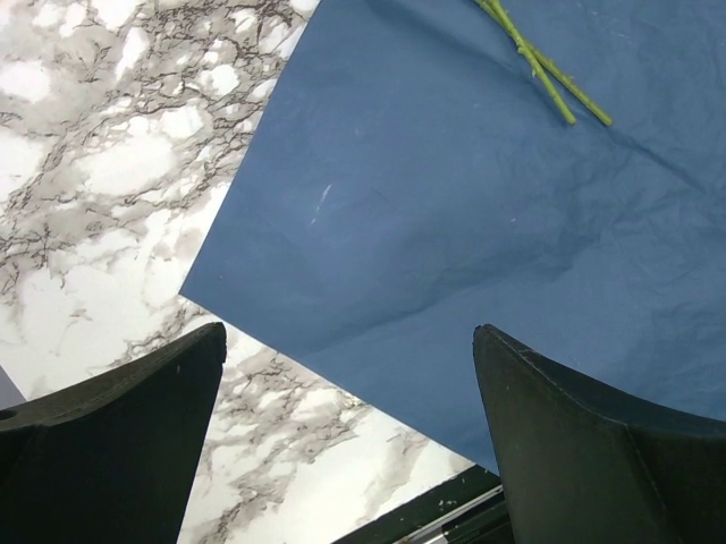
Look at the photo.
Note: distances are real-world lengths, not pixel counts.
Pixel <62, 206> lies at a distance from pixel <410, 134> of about 0.28 m.
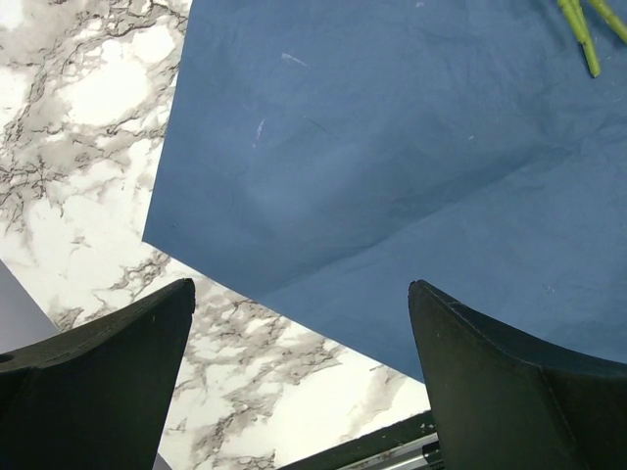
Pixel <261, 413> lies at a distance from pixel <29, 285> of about 0.25 m.
